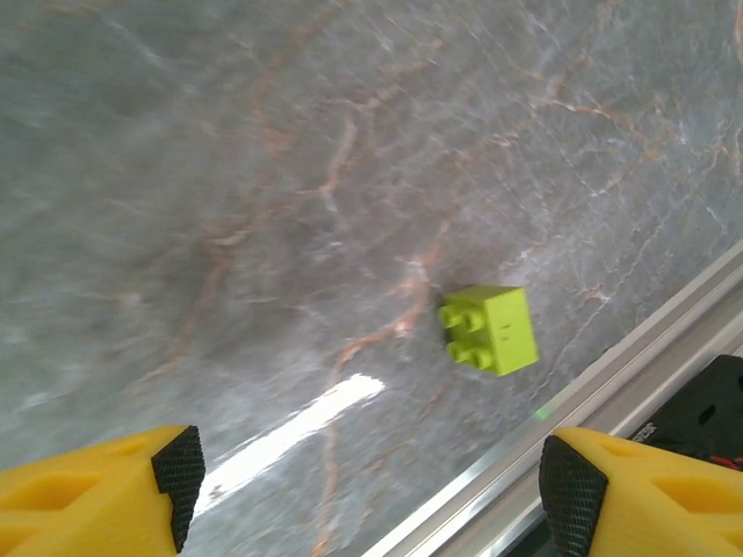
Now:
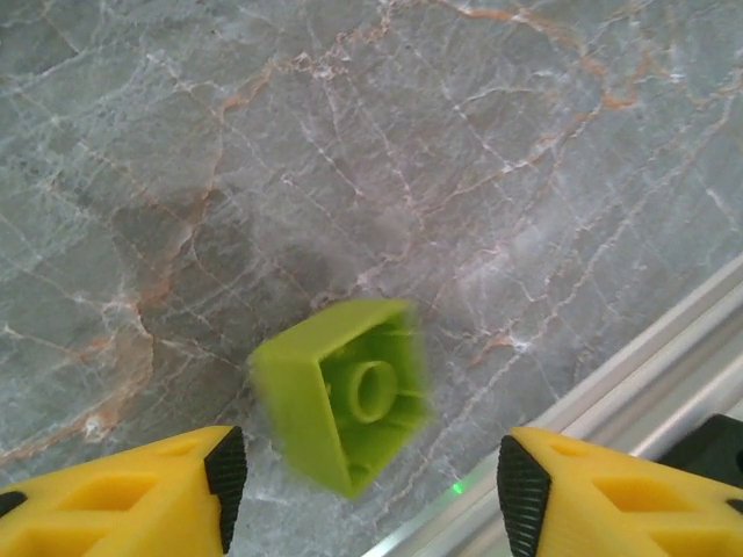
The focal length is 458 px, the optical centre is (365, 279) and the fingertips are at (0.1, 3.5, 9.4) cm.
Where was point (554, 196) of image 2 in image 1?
[619, 210]
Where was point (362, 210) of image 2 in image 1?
[523, 216]
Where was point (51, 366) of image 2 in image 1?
[385, 293]
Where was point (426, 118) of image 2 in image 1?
[553, 167]
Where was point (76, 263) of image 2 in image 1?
[397, 240]
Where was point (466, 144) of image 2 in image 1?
[572, 180]
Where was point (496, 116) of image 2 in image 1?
[588, 165]
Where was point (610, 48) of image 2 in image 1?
[645, 125]
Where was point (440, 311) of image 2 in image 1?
[562, 275]
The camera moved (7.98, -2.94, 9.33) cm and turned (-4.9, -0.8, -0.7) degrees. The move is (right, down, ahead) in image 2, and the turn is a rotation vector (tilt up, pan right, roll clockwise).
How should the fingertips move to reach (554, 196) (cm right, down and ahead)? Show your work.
In image 1: (619, 210)
Lens distortion: small
With the camera's turn undone = (619, 210) rotated by (4.9, 0.8, 0.7) degrees = (633, 172)
Disparity in x = 633 − 554 = 79 px
Pixels from centre = 633 − 365 = 268 px
Depth = (focal length × move right − pixels from centre × move ahead) / disparity = (458 × 7.98 − 268 × 9.33) / 79 = (3654.84 − 2500.44) / 79 = 1154.4 / 79 = 14.6 cm
Right of the camera = (x − centre x) × depth / focal length = (554 − 365) × 14.6 / 458 = 6.0 cm
Down from the camera = (y − centre y) × depth / focal length = (196 − 279) × 14.6 / 458 = -2.6 cm
From the fingertips = (right, down, depth) − fingertips = (6.0, -2.6, 14.6) − (0.1, 3.5, 9.4) = (5.9, -6.1, 5.2) cm
Between the fingers? no
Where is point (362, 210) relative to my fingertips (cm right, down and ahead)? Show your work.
In image 1: (523, 216)
Lens distortion: small
With the camera's turn undone = (523, 216) rotated by (4.9, 0.8, 0.7) degrees = (534, 177)
Disparity in x = 534 − 362 = 172 px
Pixels from centre = 534 − 365 = 169 px
Depth = (focal length × move right − pixels from centre × move ahead) / disparity = (458 × 7.98 − 169 × 9.33) / 172 = (3654.84 − 1576.77) / 172 = 2078.07 / 172 = 12.1 cm
Right of the camera = (x − centre x) × depth / focal length = (362 − 365) × 12.1 / 458 = -0.1 cm
Down from the camera = (y − centre y) × depth / focal length = (210 − 279) × 12.1 / 458 = -1.8 cm
From the fingertips = (right, down, depth) − fingertips = (-0.1, -1.8, 12.1) − (0.1, 3.5, 9.4) = (-0.2, -5.3, 2.7) cm
Between the fingers? no
